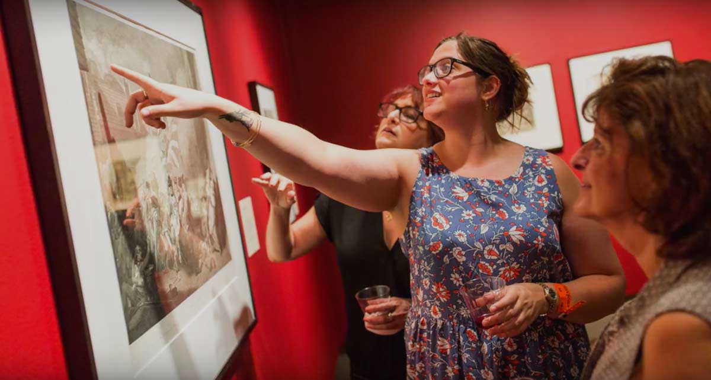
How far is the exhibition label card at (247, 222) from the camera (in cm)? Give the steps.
Edges: (243, 198), (254, 254)
True size: about 24.3 cm
Apparent size = sqrt((254 - 243)^2 + (254 - 198)^2) = 57 px
Focal length: about 520 px
Depth = focal length * true size / apparent size = 520 * 24.3 / 57 = 221.7 cm
